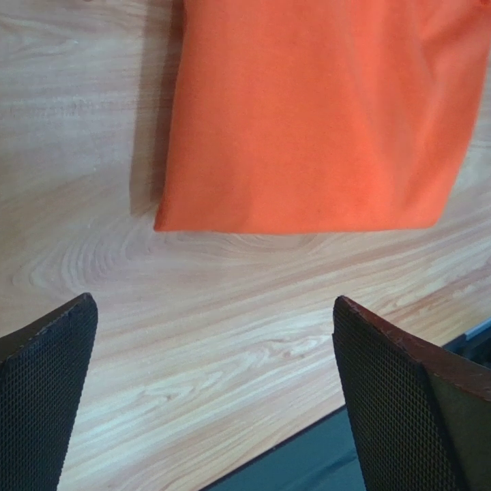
Teleop check — nudging the hand 2.7in forward, would it still be short of the orange t-shirt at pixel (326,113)? True or false?
=> true
quick check: the orange t-shirt left or right of the tool tip
=> right
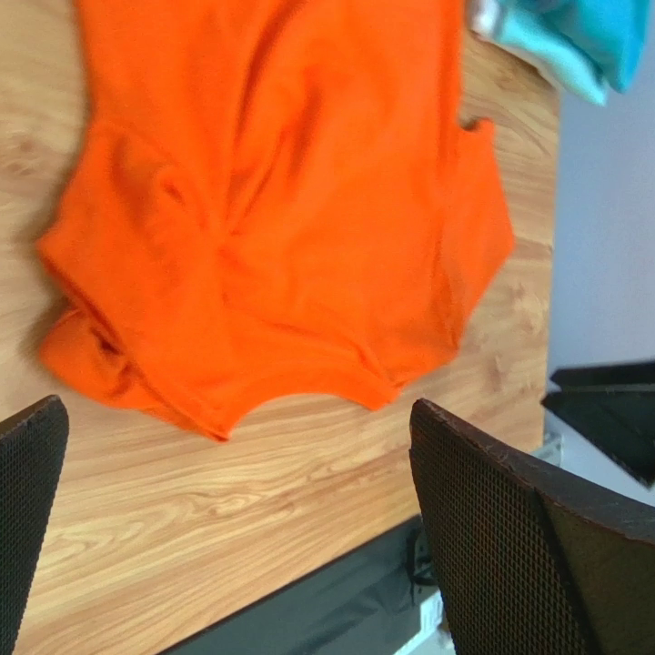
Teleop check — nudging the hand 10in forward, would it still be short of the shirt at pixel (278,206)? True or false?
=> false
quick check: the shirt at pixel (278,206) left or right of the tool tip
=> right
